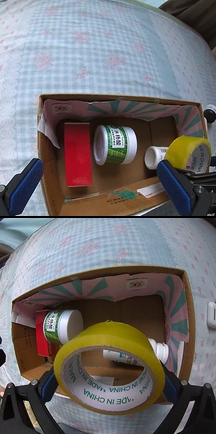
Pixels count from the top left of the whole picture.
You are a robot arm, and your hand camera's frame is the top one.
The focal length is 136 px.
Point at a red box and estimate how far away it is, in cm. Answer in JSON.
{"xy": [78, 154], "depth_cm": 20.7}
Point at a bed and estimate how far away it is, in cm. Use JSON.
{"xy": [79, 53], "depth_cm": 28.8}
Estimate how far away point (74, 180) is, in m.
0.197
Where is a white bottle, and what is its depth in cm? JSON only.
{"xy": [153, 157], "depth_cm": 25.4}
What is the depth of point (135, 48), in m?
0.338
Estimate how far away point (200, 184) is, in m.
0.109
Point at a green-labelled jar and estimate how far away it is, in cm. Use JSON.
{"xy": [115, 147], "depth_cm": 20.2}
